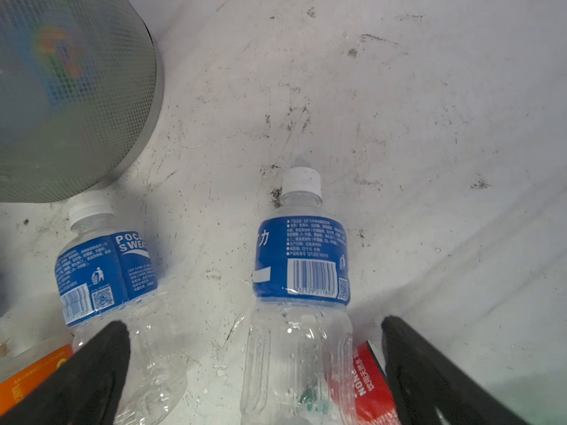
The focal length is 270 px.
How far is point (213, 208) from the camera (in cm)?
24.0
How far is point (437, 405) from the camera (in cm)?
6.8
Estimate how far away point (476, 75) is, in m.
0.22
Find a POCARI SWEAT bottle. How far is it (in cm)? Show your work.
Location: (308, 277)
Endpoints: (256, 296), (349, 296)
Apparent size = 349 - 256 = 93 px
True size ≈ 5.6 cm
Distance from the camera = focal length × true size / apparent size = 270 × 5.6 / 93 = 16.3 cm
